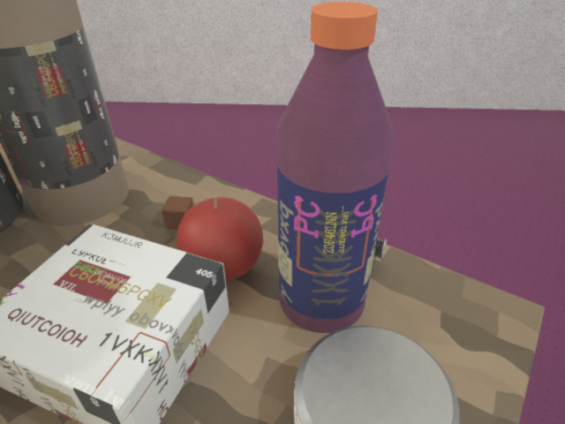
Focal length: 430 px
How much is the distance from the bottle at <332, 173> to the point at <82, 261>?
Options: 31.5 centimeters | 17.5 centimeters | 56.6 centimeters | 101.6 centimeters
17.5 centimeters
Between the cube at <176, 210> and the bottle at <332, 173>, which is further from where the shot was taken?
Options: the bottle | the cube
the cube
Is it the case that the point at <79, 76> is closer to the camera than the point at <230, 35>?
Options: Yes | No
Yes
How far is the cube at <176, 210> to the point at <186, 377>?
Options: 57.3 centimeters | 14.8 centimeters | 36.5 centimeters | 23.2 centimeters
14.8 centimeters
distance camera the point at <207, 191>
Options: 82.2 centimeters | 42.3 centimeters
42.3 centimeters
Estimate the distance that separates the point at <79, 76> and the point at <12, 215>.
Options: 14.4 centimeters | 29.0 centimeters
14.4 centimeters
